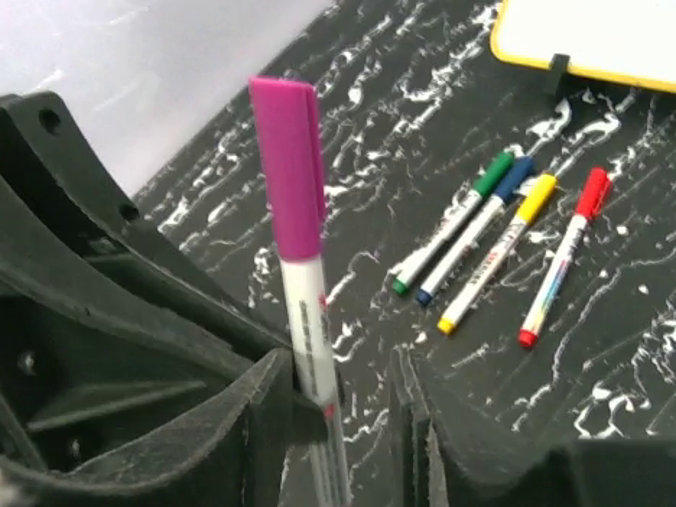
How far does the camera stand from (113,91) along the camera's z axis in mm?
667

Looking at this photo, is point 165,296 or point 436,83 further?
point 436,83

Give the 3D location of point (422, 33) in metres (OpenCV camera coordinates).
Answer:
(0.090, -0.231, 0.612)

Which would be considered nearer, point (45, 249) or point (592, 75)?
point (45, 249)

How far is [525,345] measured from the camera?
0.352m

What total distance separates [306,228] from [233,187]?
493 millimetres

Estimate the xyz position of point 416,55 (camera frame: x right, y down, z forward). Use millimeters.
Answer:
(82, -203, 595)

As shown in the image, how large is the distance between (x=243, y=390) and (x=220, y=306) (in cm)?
5.9

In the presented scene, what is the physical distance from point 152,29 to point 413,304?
0.463 meters

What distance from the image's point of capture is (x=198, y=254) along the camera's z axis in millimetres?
569

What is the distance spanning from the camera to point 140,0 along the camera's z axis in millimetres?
647

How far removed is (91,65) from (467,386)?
1.763 feet

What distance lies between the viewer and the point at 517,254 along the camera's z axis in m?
0.398

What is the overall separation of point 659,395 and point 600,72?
24.5 centimetres

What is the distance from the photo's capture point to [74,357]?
15.3 cm

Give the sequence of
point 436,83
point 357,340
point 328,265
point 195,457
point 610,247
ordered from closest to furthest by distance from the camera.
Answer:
point 195,457 → point 610,247 → point 357,340 → point 328,265 → point 436,83

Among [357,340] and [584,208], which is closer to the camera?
[584,208]

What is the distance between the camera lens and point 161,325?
0.484ft

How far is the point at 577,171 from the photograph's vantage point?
16.37 inches

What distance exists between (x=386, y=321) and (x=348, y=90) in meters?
0.299

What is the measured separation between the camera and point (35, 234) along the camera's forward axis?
0.462 feet

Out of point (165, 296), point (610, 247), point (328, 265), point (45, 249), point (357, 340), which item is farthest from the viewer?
point (328, 265)

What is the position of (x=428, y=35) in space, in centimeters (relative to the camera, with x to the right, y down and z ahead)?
(9.5, -22.7, 60.6)
